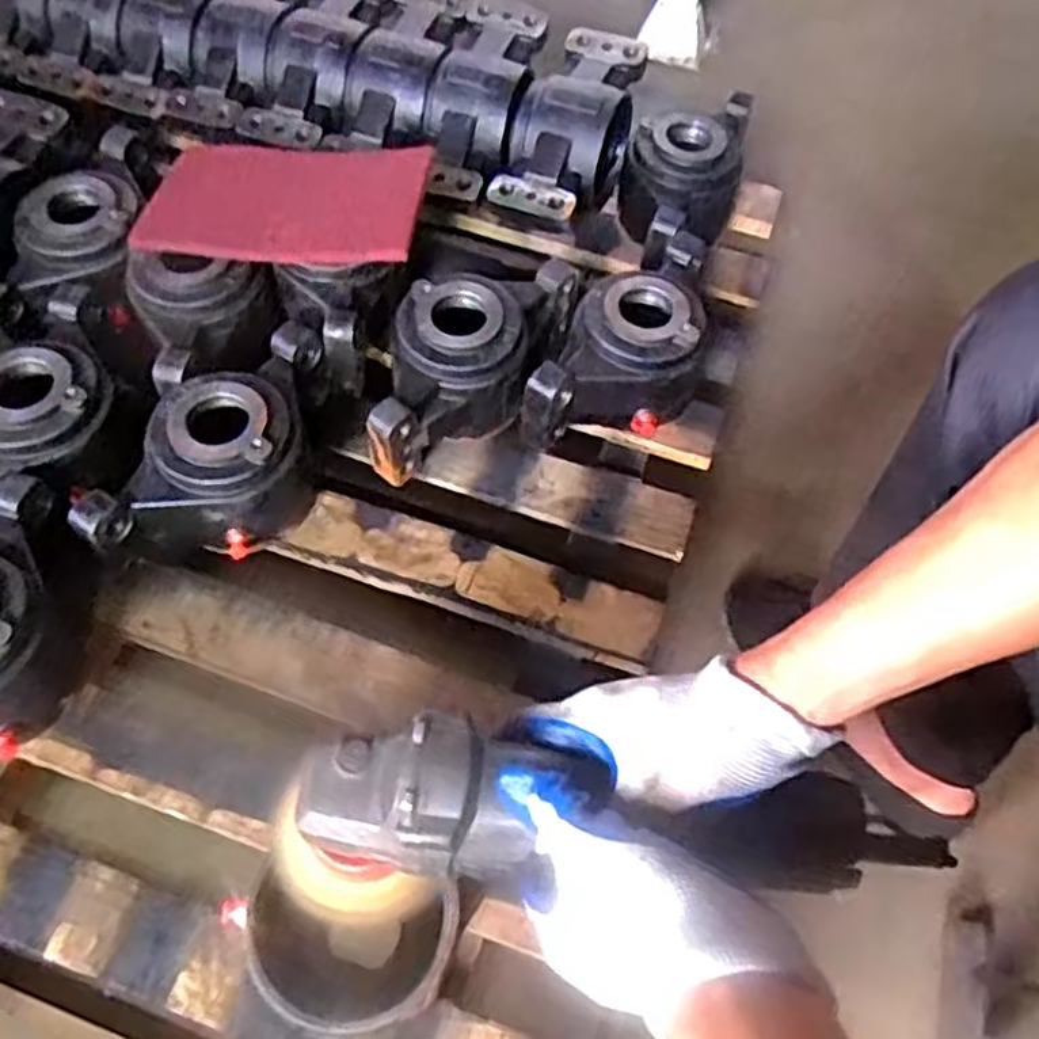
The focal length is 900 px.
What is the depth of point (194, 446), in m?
0.64
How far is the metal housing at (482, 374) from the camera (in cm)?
75.3
